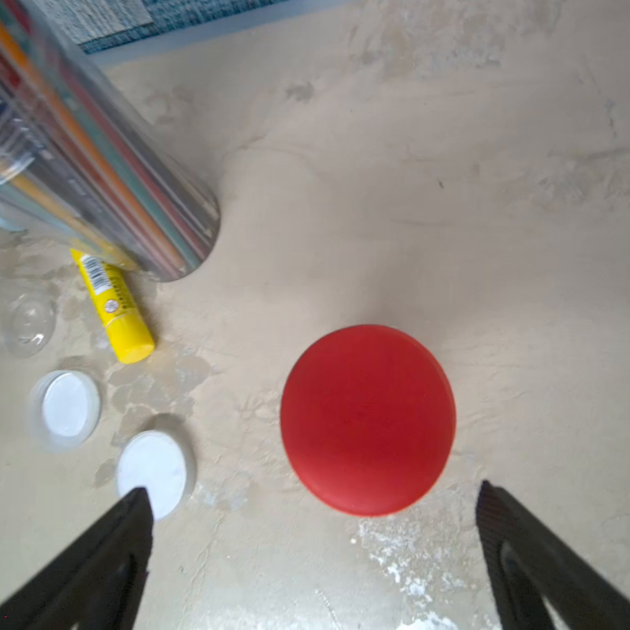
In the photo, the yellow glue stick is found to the left of the gripper.
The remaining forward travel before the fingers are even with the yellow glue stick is 15.4cm.
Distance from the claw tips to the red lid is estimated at 4.8cm.
